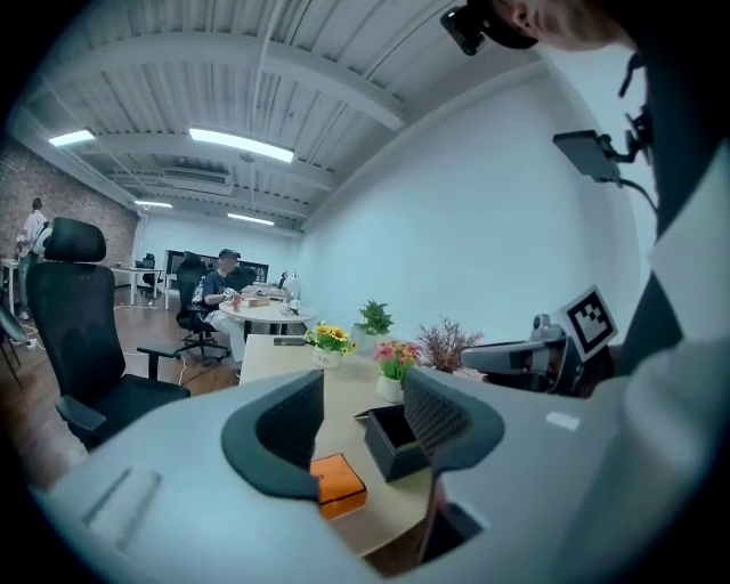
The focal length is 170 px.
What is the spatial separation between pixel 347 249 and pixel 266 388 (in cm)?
224.1

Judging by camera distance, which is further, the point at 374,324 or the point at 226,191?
the point at 226,191

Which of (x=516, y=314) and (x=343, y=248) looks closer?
(x=516, y=314)

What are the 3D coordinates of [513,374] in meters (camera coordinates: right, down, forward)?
(0.158, 0.091, 0.140)

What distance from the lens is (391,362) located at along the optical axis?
52.1 centimetres

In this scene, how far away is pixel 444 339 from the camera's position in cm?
60.3

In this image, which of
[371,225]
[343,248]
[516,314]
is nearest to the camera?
[516,314]

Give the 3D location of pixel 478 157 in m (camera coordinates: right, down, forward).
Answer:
(0.733, -0.865, 0.842)

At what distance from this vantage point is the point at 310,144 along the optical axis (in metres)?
1.934

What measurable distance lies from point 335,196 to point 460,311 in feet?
9.315

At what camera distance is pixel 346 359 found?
2.618 ft

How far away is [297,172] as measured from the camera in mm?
2295

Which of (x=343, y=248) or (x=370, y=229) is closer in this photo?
(x=370, y=229)

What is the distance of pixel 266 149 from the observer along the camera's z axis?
134.8 cm

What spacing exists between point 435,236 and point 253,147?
198.7 centimetres

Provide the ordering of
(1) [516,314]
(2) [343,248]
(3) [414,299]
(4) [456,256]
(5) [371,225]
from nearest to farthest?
(1) [516,314] < (4) [456,256] < (3) [414,299] < (5) [371,225] < (2) [343,248]

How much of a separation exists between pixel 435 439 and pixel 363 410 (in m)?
0.489

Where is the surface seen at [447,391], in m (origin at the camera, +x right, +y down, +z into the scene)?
(0.034, 0.042, 0.061)

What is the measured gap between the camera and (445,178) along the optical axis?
3.486ft

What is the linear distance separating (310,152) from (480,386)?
3.057 meters

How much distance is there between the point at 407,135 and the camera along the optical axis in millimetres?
1395

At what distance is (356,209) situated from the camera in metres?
2.153

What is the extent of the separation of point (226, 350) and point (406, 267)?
228.1 centimetres
